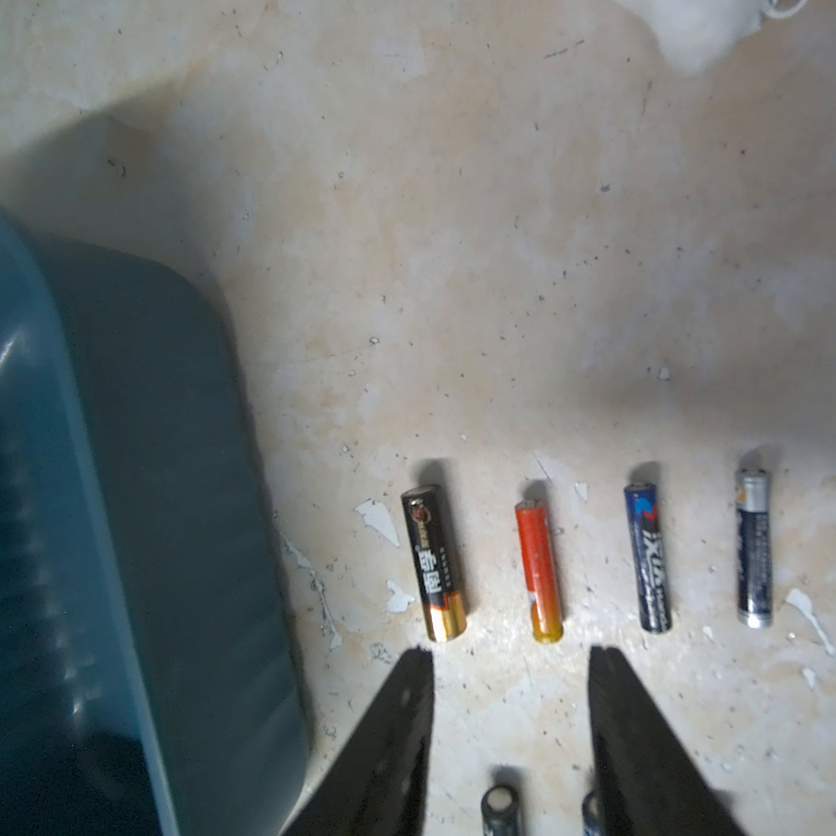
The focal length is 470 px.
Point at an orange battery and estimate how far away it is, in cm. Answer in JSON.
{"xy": [533, 529], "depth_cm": 15.1}
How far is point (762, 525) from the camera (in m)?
0.133
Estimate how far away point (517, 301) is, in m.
0.155
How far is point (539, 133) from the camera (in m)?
0.148
